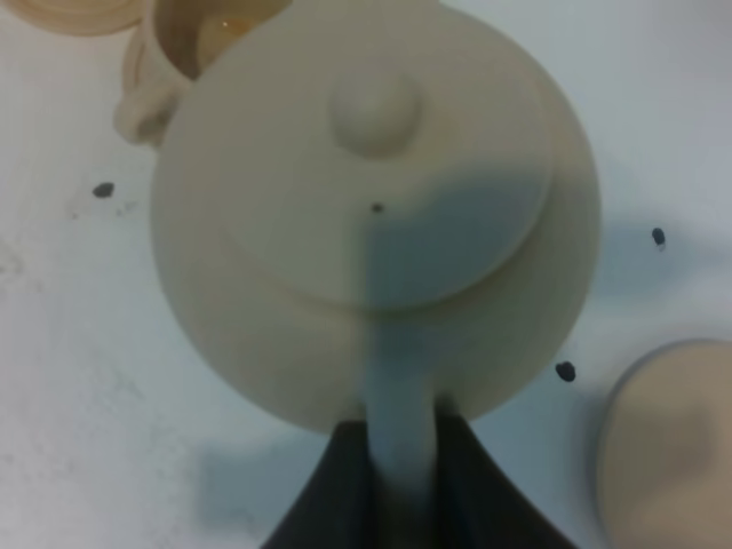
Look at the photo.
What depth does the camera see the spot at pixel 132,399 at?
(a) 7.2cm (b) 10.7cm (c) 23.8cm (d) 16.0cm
(c)
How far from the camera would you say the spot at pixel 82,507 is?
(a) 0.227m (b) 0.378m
(a)
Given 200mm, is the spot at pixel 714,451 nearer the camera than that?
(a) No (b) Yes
(a)
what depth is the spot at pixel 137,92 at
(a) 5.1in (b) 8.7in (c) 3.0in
(b)
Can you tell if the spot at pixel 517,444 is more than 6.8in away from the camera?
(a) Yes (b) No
(a)
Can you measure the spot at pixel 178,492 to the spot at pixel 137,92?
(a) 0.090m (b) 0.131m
(b)
